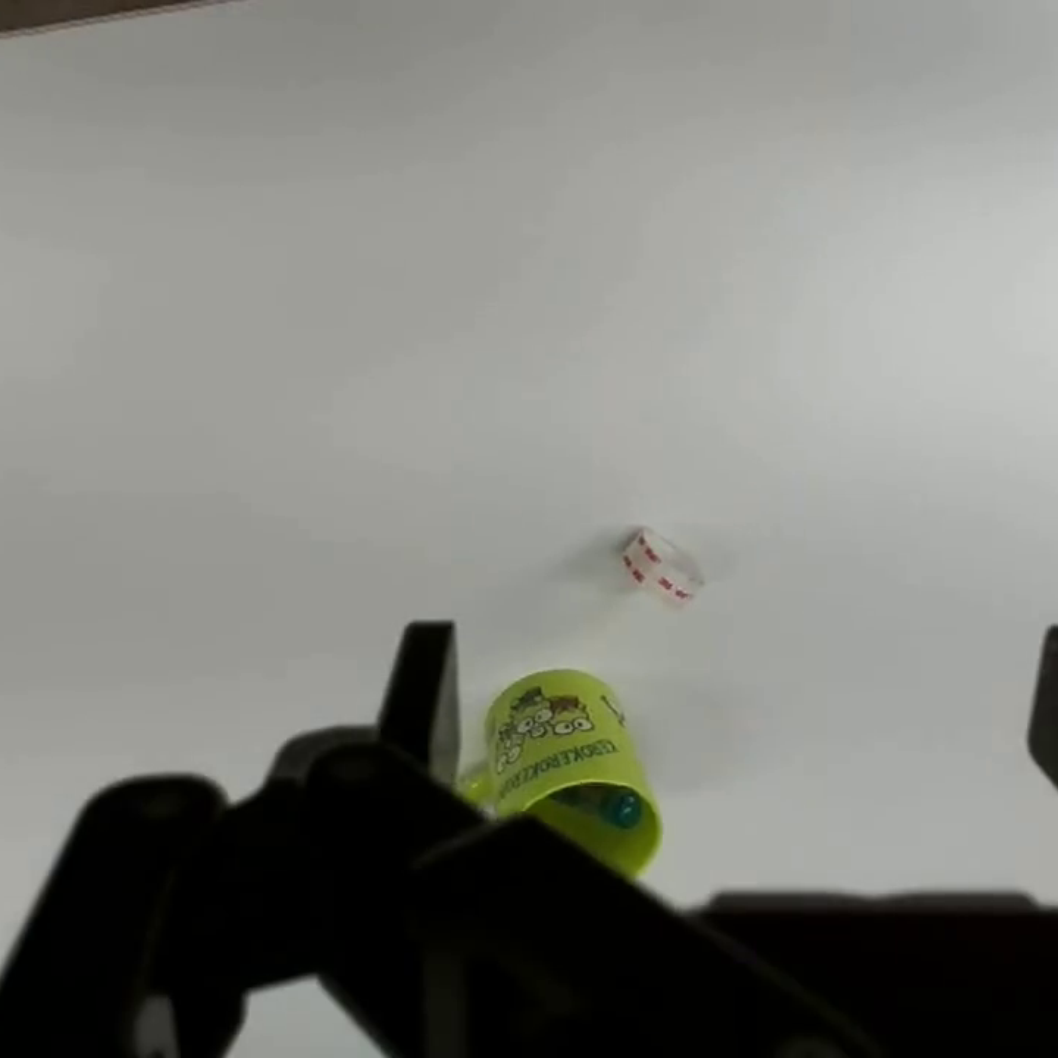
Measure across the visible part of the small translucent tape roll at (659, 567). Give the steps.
Physical size ≈ 4.5 cm
Opposite edges: (626, 544), (698, 592)
Size in pixels = √((698 − 626)² + (592 − 544)²) = 87 px
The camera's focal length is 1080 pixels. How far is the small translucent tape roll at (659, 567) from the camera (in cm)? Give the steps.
Distance = focal length × physical size ÷ size in pixels = 1080 × 4.5 ÷ 87 = 55.9 cm
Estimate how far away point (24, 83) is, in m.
0.431
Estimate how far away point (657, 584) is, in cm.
55.4
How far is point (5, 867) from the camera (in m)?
0.622
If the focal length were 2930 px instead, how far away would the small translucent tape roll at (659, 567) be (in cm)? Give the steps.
Distance = focal length × physical size ÷ size in pixels = 2930 × 4.5 ÷ 87 = 151.6 cm
